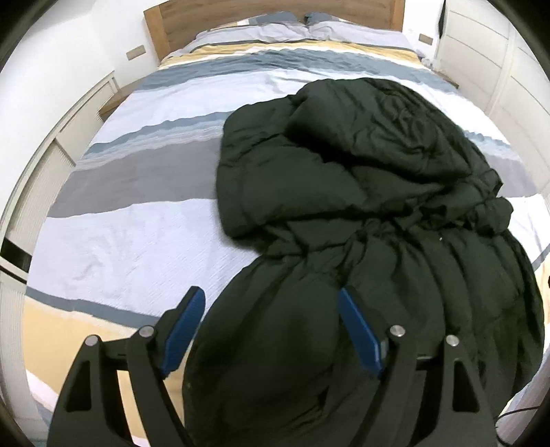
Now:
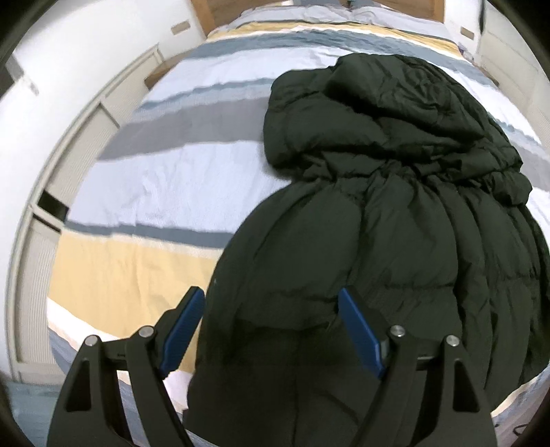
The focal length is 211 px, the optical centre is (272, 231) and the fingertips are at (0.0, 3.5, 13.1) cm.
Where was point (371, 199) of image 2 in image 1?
[350, 278]
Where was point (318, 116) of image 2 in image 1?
[280, 173]
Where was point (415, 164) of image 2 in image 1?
[395, 218]
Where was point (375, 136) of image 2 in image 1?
[351, 197]
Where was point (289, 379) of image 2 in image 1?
out of view
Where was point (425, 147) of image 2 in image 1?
[408, 200]
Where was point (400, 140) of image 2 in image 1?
[381, 197]
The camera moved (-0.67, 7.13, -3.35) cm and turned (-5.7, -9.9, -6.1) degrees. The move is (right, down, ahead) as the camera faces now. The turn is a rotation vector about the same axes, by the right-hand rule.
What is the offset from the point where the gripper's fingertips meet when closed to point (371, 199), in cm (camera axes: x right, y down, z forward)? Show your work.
Match in image 1: (350, 278)
Lens distortion: too large to triangulate
Depth ~ 20.9 cm
Right of the camera ~ 10.7 cm
Down from the camera ~ -3.4 cm
From the fingertips = (right, down, depth) - fingertips = (10.7, -3.4, 20.9) - (0.0, 3.5, 13.1) = (10.7, -6.9, 7.8) cm
Between the fingers? no
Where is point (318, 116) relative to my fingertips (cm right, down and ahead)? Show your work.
Match in image 1: (280, 173)
Lens distortion: too large to triangulate
Depth ~ 24.7 cm
Right of the camera ~ 6.2 cm
Down from the camera ~ -15.3 cm
From the fingertips = (right, down, depth) - fingertips = (6.2, -15.3, 24.7) - (0.0, 3.5, 13.1) = (6.2, -18.8, 11.6) cm
Between the fingers? no
